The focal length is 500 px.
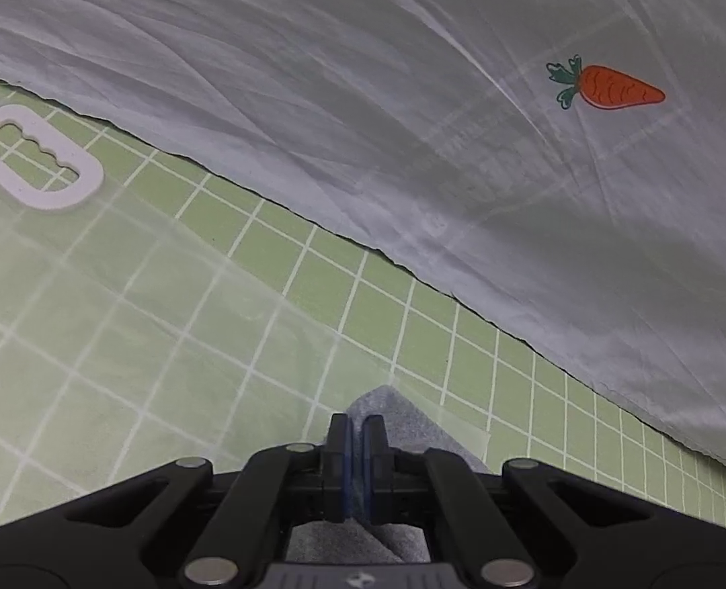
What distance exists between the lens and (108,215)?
25.3 cm

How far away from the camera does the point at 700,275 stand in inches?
12.45

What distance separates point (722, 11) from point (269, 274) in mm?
314

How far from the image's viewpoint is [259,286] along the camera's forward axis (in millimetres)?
281

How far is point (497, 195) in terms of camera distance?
12.90 inches

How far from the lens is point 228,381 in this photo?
0.243m

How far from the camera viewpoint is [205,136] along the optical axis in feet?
1.014

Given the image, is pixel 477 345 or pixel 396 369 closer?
pixel 396 369

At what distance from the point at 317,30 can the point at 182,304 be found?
0.584 ft

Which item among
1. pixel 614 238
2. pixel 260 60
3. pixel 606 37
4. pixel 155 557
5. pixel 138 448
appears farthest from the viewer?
pixel 614 238

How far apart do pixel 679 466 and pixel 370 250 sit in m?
0.382

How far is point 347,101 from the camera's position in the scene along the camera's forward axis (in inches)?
11.89

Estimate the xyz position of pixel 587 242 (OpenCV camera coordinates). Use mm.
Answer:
(160, -38, 332)

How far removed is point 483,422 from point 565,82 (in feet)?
0.726

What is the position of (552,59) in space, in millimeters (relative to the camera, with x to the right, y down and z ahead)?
(112, -139, 258)

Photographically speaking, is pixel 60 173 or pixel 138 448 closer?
pixel 138 448

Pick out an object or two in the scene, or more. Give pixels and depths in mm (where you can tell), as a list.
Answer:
- carrot [606, 86]: 259 mm
- wrinkled pale sheet [293, 54]: 282 mm
- grey zip sweater [400, 424]
- green checked cover [24, 323]: 201 mm
- white plastic ring [35, 156]

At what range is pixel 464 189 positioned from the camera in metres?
0.331
